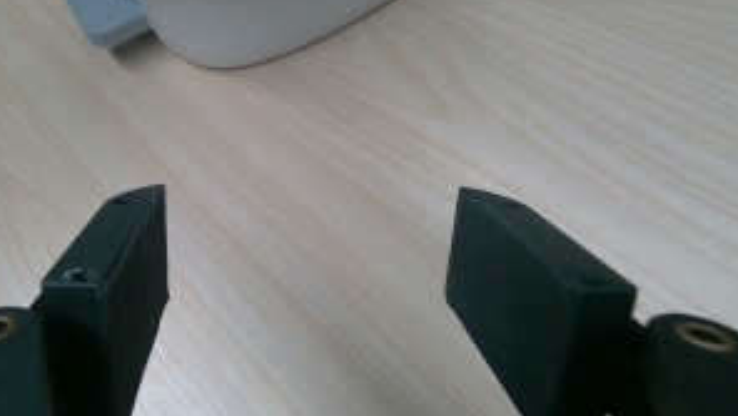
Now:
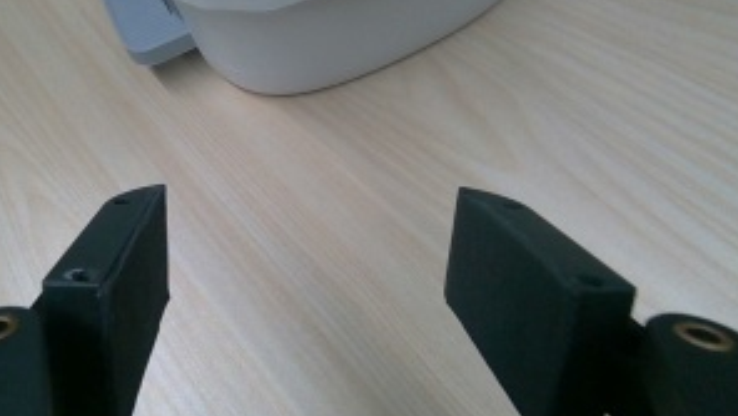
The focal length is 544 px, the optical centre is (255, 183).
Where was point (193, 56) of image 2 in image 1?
[148, 37]
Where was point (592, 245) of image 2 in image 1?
[520, 178]
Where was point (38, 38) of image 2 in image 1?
[6, 35]
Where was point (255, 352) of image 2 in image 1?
[213, 299]
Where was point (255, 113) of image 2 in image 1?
[210, 86]
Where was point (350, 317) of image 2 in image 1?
[300, 260]
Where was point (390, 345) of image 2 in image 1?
[338, 281]
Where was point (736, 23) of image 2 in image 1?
out of view
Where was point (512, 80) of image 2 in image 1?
[444, 39]
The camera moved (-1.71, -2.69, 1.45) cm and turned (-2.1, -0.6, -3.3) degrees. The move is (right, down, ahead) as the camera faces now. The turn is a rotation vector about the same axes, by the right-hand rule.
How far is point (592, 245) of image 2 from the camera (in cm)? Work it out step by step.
In image 1: (520, 178)
Lens distortion: small
Without the rotation = (520, 178) rotated by (2.1, 0.6, 3.3) degrees = (528, 174)
Shift in y = 174 - 245 = -71 px
Pixels from centre = 174 - 183 = -9 px
Depth = (focal length × move down - pixels from centre × move ahead) / shift = (544 × (-2.69) - (-9) × 1.45) / (-71) = (-1463.36 - (-13.05)) / (-71) = -1450.31 / (-71) = 20.4 cm
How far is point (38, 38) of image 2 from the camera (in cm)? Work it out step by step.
In image 1: (6, 35)
Lens distortion: small
Without the rotation = (6, 35) rotated by (2.1, 0.6, 3.3) degrees = (20, 0)
Shift in y = 0 - 38 = -38 px
Pixels from centre = 0 - 183 = -183 px
Depth = (focal length × move down - pixels from centre × move ahead) / shift = (544 × (-2.69) - (-183) × 1.45) / (-38) = (-1463.36 - (-265.35)) / (-38) = -1198.01 / (-38) = 31.5 cm
